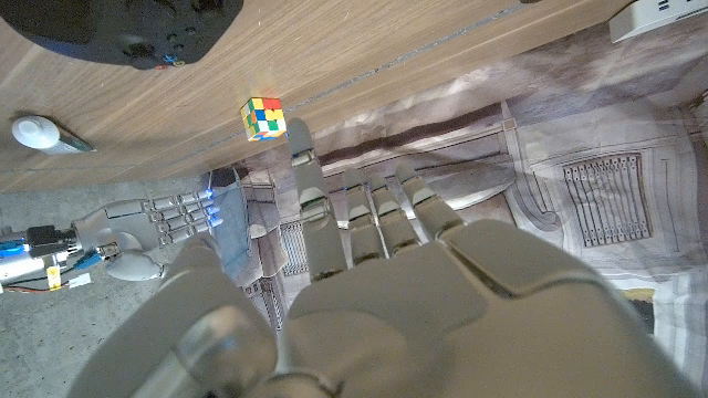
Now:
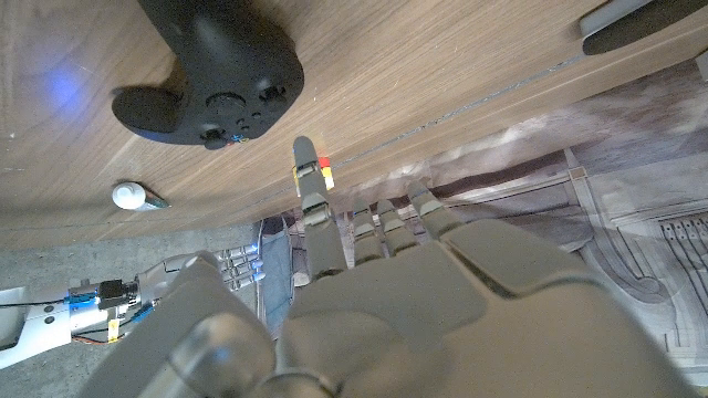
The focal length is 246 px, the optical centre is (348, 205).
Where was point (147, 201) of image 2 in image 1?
[63, 141]
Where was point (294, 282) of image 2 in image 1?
[251, 234]
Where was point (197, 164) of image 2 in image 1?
[123, 96]
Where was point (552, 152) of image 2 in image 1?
[491, 104]
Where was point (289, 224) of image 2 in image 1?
[241, 176]
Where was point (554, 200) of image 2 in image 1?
[489, 149]
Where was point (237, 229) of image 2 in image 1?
[182, 182]
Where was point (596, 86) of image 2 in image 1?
[531, 41]
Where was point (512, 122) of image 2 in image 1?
[460, 72]
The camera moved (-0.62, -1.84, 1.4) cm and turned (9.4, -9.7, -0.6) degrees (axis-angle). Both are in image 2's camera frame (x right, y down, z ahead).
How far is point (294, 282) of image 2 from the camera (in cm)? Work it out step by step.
Match in image 1: (251, 234)
Lens distortion: small
With the camera's turn undone = (251, 234) rotated by (-9.4, 9.7, 0.6) degrees = (294, 273)
Disparity in y = 273 - 282 = -9 px, too small to triangulate
Depth by eye ≈ 101.8 cm
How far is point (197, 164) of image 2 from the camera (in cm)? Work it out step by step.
Match in image 1: (123, 96)
Lens distortion: small, but non-square pixels can throw off triangulation
Depth by eye ≈ 36.8 cm
